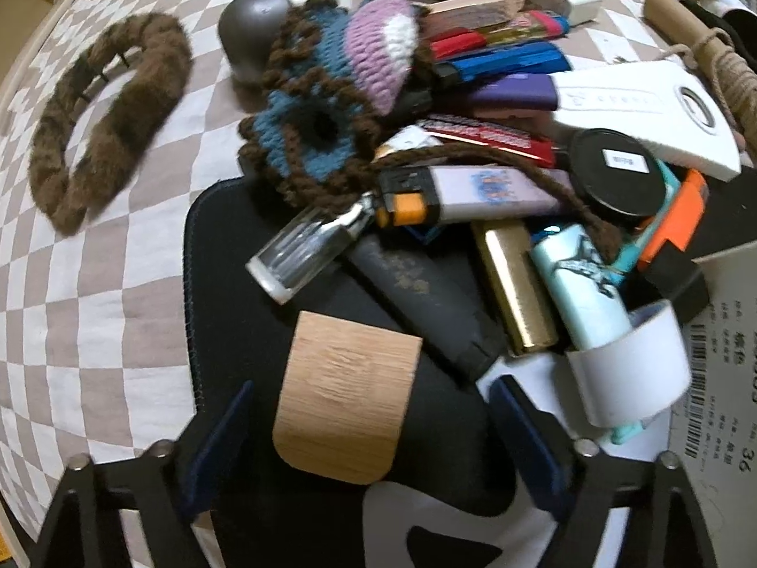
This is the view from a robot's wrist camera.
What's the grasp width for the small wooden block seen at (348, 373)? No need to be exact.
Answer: Approximately 4 centimeters.
